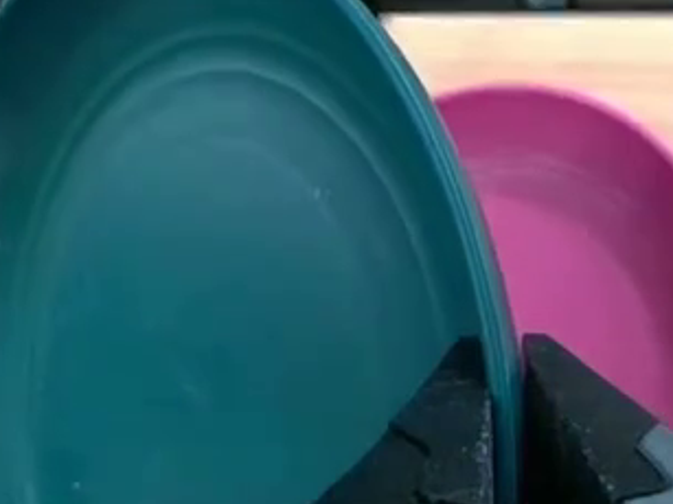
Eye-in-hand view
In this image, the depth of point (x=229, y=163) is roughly fifteen centimetres.
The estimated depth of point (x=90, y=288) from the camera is eighteen centimetres.
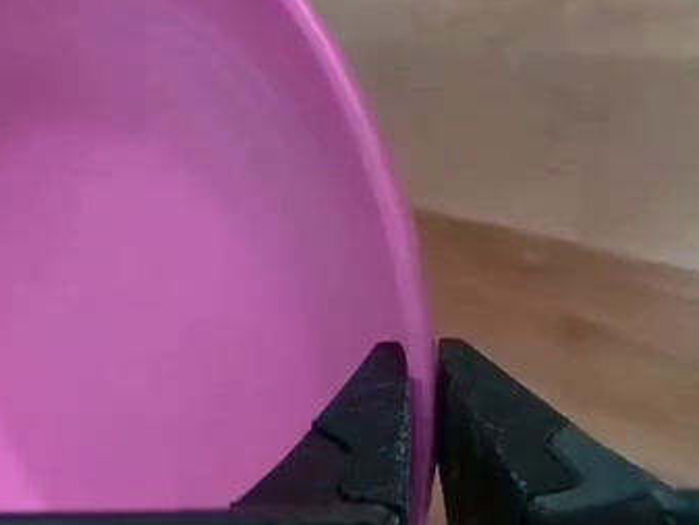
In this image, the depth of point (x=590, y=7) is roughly sixteen centimetres.
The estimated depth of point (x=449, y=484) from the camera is nine centimetres.
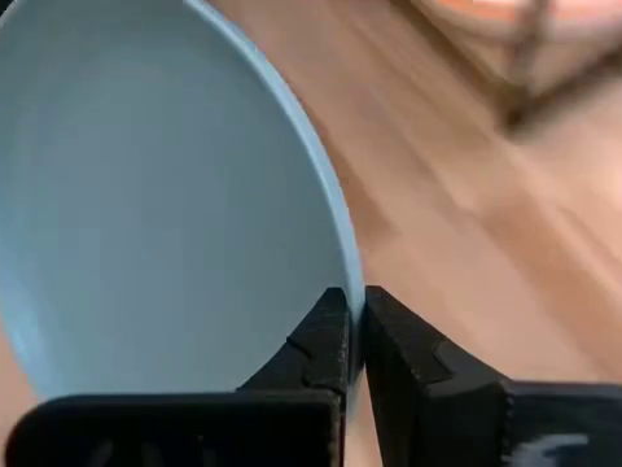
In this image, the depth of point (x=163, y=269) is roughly sixteen centimetres.
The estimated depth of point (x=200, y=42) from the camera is twelve centimetres.
